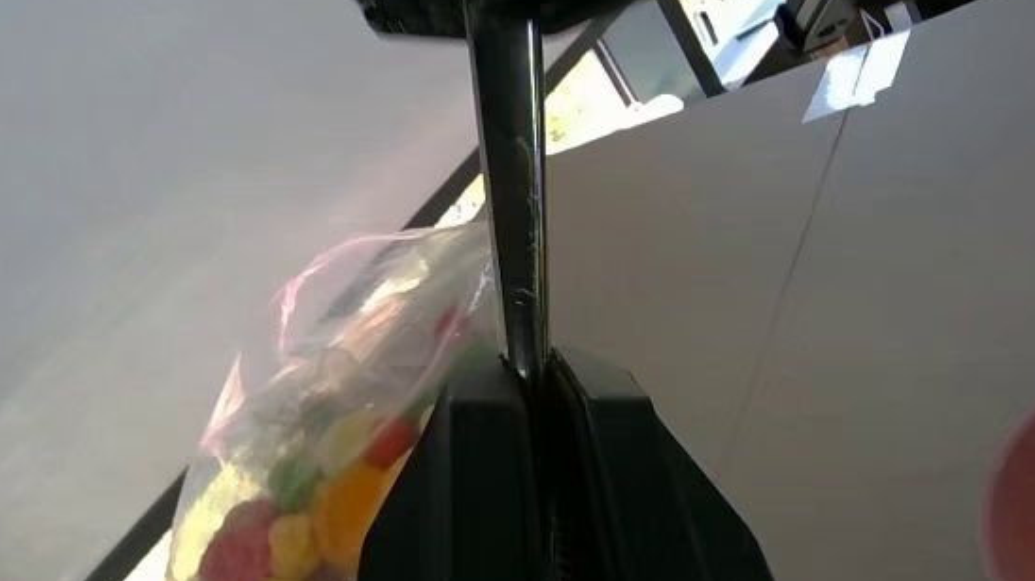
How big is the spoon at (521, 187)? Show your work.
Physical span ≈ 4.0 cm
Opposite edges: (502, 21), (543, 377)
Span in pixels = √((543 - 502)² + (377 - 21)²) = 358 px
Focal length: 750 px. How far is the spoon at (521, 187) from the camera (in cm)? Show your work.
Distance = focal length · physical span / span in pixels = 750 · 4.0 / 358 = 8.4 cm
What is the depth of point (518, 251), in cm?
8.6
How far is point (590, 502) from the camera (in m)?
0.07
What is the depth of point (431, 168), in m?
0.96
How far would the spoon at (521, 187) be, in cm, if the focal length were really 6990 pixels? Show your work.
Distance = focal length · physical span / span in pixels = 6990 · 4.0 / 358 = 78.1 cm
